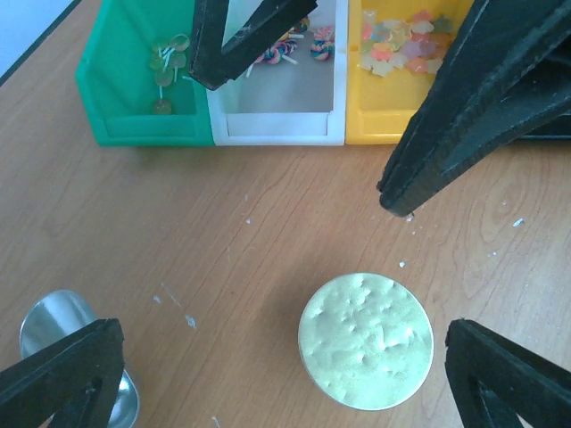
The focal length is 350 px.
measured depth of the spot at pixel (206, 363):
285 mm.
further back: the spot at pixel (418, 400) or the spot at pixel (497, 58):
The spot at pixel (418, 400).
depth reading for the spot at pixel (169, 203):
342 mm.
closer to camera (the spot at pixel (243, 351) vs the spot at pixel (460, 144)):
The spot at pixel (460, 144).
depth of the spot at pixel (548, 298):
271 mm.
